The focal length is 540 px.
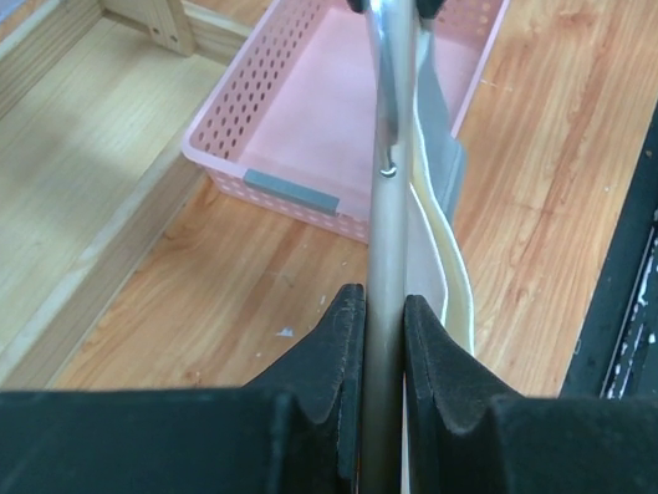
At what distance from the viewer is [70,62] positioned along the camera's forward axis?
60.7 centimetres

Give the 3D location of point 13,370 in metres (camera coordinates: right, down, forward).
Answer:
(-0.230, 0.090, 0.423)

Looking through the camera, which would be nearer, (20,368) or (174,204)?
(20,368)

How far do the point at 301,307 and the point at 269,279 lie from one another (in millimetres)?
40

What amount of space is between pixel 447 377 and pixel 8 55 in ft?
2.021

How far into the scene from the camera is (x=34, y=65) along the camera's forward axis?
587mm

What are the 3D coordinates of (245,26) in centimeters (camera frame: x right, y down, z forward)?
(-8.2, -22.0, 54.3)

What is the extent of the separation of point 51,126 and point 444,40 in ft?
1.376

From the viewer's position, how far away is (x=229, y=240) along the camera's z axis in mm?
505

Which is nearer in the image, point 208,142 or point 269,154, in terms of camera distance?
point 208,142

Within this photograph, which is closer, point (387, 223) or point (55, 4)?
point (387, 223)

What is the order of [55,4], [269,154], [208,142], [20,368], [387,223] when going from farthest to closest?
[55,4] → [269,154] → [208,142] → [20,368] → [387,223]

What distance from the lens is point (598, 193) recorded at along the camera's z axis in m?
0.486

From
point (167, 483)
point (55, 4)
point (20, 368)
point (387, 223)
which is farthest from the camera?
point (55, 4)

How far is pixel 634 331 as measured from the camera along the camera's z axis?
1.409 feet

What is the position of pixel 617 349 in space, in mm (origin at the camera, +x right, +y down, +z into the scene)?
(242, 86, 427)

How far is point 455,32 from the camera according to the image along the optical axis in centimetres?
56.6

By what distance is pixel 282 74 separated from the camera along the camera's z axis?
0.562 meters

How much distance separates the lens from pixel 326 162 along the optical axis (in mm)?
527

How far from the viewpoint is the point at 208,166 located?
17.33 inches

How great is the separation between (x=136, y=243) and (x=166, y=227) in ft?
0.118

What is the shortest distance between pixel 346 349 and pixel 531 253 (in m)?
0.410

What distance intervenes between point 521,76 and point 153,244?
0.408 metres
